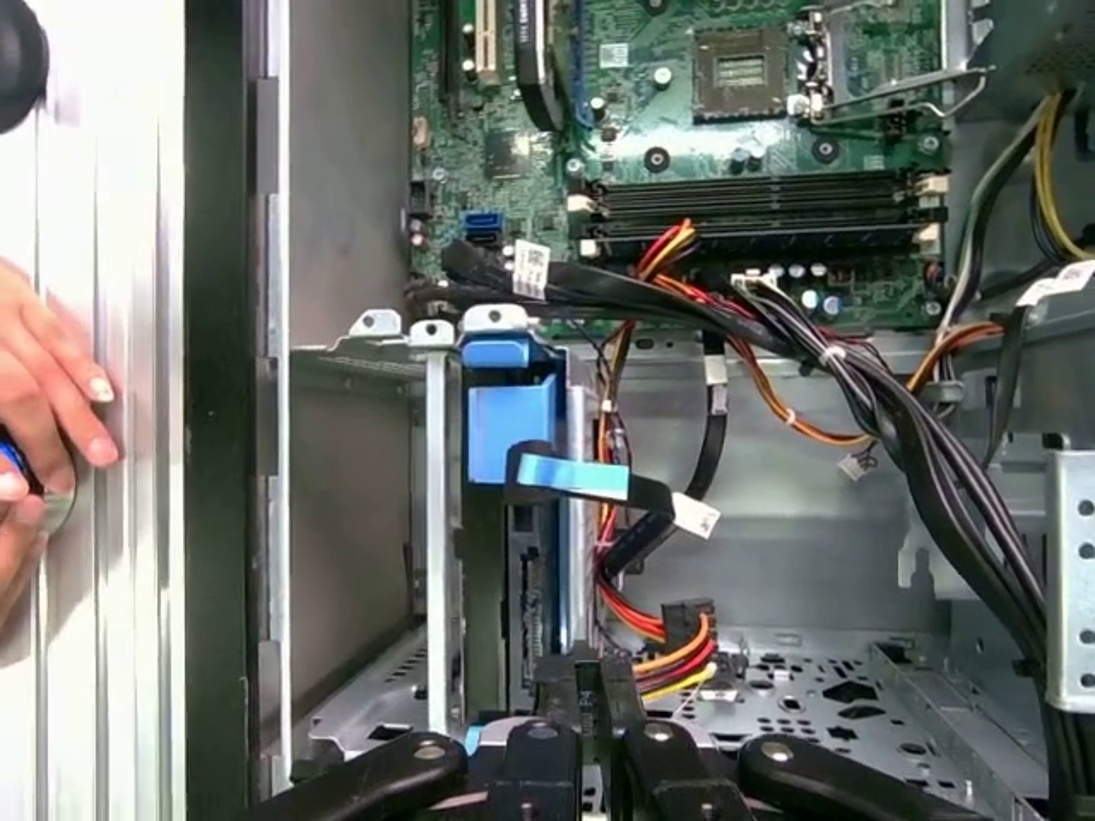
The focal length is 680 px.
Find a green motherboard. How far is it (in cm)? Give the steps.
Position in the image: (686, 94)
Endpoints: (413, 165), (947, 165)
Size in pixels = 947 - 413 = 534 px
Actual size ≈ 24.2 cm
Depth = focal length · actual size / size in pixels = 680 · 24.2 / 534 = 30.8 cm
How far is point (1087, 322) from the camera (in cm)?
19.2
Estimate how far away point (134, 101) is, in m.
0.378
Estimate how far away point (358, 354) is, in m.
0.211
